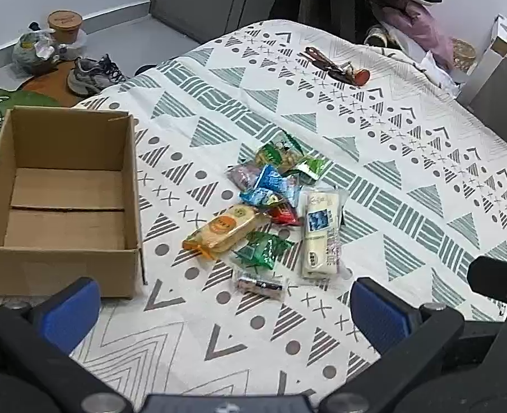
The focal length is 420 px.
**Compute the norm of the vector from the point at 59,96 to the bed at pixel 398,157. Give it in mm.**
1080

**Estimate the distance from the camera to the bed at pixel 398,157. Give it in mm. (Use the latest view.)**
694

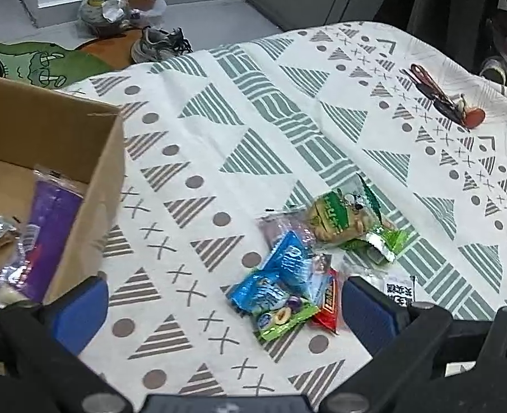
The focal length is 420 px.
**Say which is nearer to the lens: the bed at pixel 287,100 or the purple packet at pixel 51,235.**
purple packet

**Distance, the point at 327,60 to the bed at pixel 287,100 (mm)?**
137

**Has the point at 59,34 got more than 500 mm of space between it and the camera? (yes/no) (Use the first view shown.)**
yes

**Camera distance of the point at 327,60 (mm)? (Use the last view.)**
582

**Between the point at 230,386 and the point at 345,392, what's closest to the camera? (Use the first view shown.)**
point at 345,392

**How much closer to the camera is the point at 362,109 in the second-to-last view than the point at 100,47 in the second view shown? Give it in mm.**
390

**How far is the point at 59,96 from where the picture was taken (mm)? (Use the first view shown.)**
1235

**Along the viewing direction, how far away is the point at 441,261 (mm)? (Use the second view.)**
406

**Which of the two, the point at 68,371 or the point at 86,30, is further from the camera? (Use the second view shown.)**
point at 86,30

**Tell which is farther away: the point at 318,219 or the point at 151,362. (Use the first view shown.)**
point at 318,219

